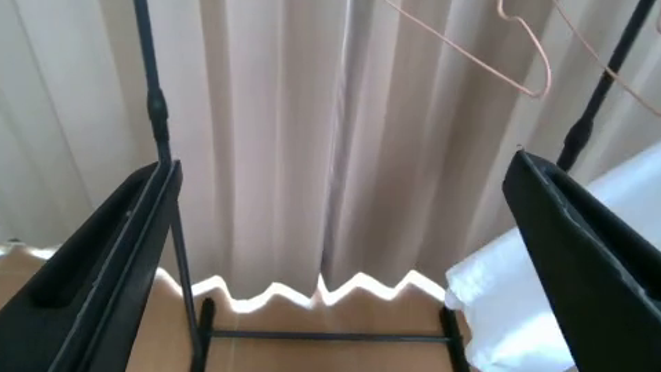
How far is pixel (444, 116) from me, looking through this camera? (Unit: cm) Reply in plain English.
110.0 cm or so.
How far is pixel (192, 313) from me, looking through this camera? (Unit: cm) Reply in plain English.
112.4 cm or so.
How far is pixel (265, 219) from me, looking through this camera? (Unit: cm) Reply in plain English.
128.4 cm or so.
How far is pixel (452, 363) from me, looking through this camera? (Unit: cm) Reply in plain English.
135.0 cm or so.
How far is pixel (194, 328) from me, looking through this camera? (Unit: cm) Reply in plain English.
116.5 cm or so.
